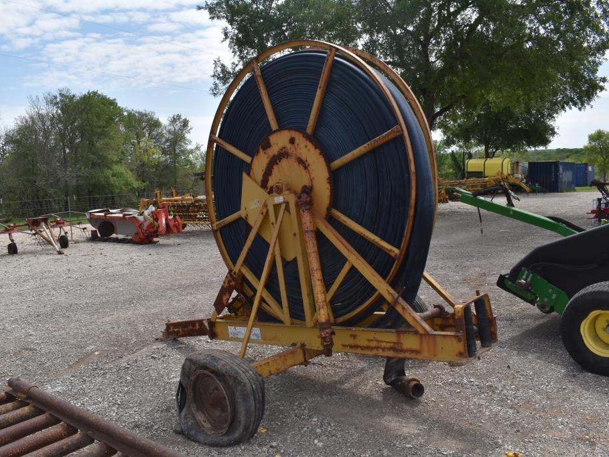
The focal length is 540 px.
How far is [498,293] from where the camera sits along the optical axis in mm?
7772

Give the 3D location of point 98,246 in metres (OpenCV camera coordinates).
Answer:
(-6.18, 0.53, 16.22)

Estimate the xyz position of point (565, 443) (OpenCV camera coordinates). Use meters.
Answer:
(1.69, 1.39, 3.54)

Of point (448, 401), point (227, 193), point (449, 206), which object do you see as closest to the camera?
point (448, 401)

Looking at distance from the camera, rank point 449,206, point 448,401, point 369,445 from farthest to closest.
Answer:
point 449,206 > point 448,401 > point 369,445

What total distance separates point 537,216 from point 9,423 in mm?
5676

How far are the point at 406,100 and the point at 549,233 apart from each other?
11.2 meters

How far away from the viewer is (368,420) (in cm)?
400

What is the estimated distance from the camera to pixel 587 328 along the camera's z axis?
4.67 m

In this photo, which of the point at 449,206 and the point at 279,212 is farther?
the point at 449,206

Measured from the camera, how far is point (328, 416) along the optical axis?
4.10 metres

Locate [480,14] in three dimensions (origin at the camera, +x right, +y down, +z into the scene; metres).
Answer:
(5.98, -7.29, 18.60)

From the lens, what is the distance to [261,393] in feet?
12.2

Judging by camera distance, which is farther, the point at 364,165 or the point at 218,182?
the point at 218,182

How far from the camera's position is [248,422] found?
3.65 meters

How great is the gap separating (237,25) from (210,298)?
50.6 ft

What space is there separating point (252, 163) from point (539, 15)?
55.8 ft

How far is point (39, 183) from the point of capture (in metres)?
37.8

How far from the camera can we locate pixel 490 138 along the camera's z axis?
4294cm

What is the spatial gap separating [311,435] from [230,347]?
238cm

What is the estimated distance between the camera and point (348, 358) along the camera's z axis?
17.7 ft

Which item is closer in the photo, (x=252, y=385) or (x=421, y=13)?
(x=252, y=385)

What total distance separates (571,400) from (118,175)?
142 feet
